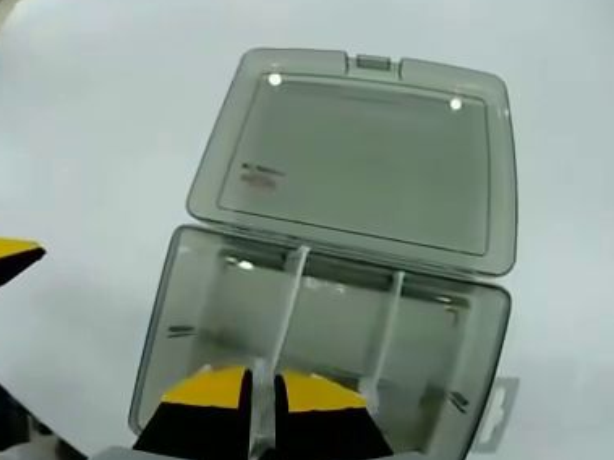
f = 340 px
Depth reading at point 39,132 in centimeters? Tell me briefly.
Answer: That's 26.3 cm.
Depth reading at the long divider near 289,297 in centimeters? Tell me briefly.
Answer: That's 18.8 cm.
Depth reading at point 248,62 in centimeters? Tell me briefly.
Answer: That's 19.3 cm.
Depth reading at point 251,96 in centimeters? Tell me briefly.
Answer: That's 19.1 cm.
Depth reading at point 256,459 in centimeters? Tell me briefly.
Answer: That's 14.7 cm.
Depth reading at point 198,201 in centimeters? Tell me briefly.
Answer: That's 16.8 cm.
For this image, determine the depth of point 368,389. Measure in centimeters. Tell me briefly.
Answer: Around 16.9 cm.
How much distance separates the camera from point 493,72 in centimeters? Tell me briefly.
Answer: Looks like 19.9 cm.
